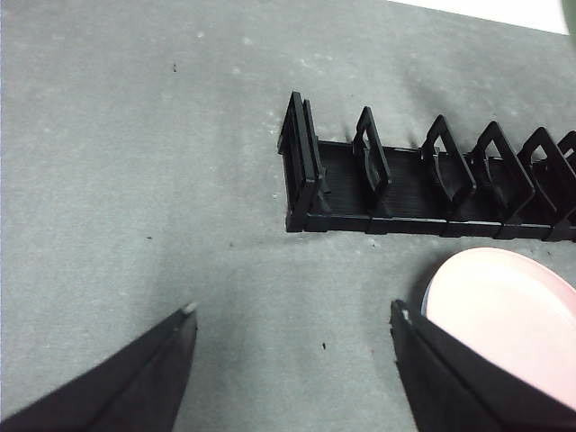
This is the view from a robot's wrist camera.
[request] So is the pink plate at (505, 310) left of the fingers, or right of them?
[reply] right
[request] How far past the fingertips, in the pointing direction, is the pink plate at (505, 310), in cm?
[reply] About 23.4 centimeters.
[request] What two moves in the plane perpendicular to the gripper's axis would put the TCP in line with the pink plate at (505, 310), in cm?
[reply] 20.2 centimeters to the right / 15.3 centimeters down.
